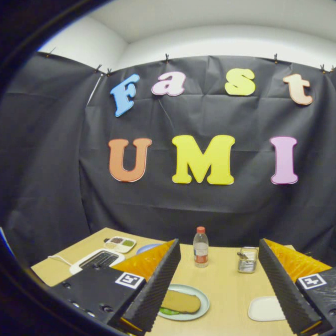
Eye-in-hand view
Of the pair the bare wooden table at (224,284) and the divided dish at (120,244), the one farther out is the divided dish.
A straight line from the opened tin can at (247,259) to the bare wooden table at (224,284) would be 151 millimeters long.
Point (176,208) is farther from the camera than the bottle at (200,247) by 399 millimeters.
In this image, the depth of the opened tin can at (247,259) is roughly 465 millimeters.
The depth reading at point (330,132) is 562 millimeters.
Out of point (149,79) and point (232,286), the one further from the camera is point (149,79).
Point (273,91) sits 733 millimeters from the camera.
